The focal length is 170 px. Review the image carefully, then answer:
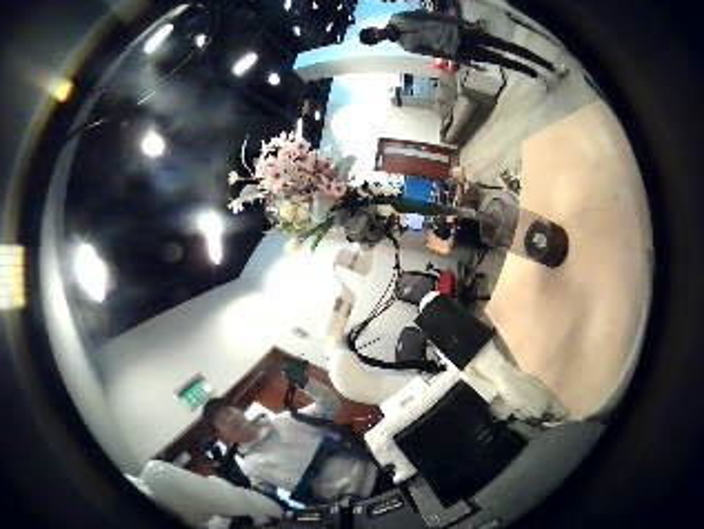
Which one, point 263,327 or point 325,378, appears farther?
point 263,327

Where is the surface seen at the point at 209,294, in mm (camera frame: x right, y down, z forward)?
(-2124, 465, 1993)

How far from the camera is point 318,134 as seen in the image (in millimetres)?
3341

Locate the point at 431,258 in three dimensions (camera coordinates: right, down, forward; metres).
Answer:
(1.296, -0.086, 2.570)

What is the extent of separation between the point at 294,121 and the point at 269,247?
2671mm

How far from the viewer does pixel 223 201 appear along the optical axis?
2021mm

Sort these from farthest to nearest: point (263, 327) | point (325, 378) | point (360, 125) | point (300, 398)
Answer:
1. point (360, 125)
2. point (263, 327)
3. point (325, 378)
4. point (300, 398)

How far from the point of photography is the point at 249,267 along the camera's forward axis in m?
2.564

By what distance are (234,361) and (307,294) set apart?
125.5 cm

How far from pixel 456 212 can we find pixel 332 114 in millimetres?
4587

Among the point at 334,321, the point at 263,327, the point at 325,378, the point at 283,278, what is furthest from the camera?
the point at 283,278

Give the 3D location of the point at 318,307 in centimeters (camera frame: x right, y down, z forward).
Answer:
(-43.6, 57.3, 214.8)

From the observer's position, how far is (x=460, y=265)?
232.1 cm

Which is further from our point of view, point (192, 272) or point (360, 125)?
point (360, 125)

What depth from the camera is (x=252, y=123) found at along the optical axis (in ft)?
6.232

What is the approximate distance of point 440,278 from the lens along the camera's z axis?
2.003m

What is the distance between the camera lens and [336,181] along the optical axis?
12.69 inches

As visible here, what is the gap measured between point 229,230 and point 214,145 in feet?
4.389

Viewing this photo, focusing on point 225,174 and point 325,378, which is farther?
point 225,174

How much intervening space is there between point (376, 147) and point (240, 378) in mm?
4602

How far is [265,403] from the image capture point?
1.054 meters

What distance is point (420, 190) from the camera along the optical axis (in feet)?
5.542

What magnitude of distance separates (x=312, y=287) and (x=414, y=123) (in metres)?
4.169
